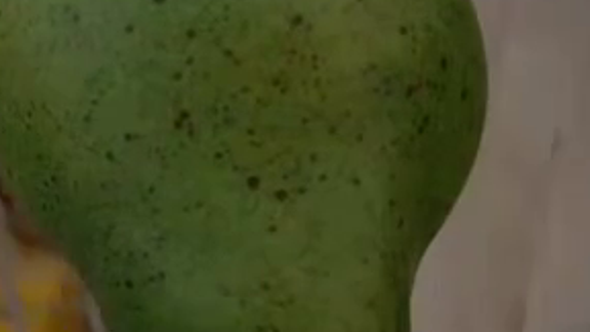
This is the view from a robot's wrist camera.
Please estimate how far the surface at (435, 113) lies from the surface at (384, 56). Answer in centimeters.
1.0 cm
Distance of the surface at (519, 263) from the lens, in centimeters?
45.8 cm
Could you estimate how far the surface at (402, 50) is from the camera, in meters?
0.075 m
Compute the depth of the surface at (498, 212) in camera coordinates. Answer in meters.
0.468 m
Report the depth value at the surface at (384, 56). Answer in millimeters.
74 mm
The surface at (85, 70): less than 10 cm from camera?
yes
